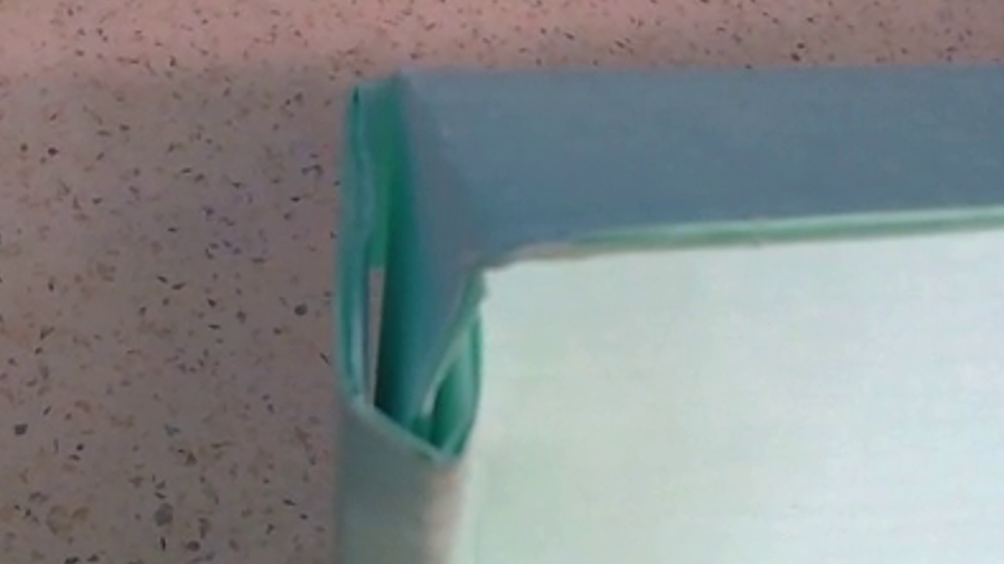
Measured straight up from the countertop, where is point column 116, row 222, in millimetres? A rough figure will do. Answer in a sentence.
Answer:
Point column 116, row 222 is 0 millimetres above the countertop.
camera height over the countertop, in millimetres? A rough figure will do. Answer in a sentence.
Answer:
The lens's height over the countertop is 228 millimetres.
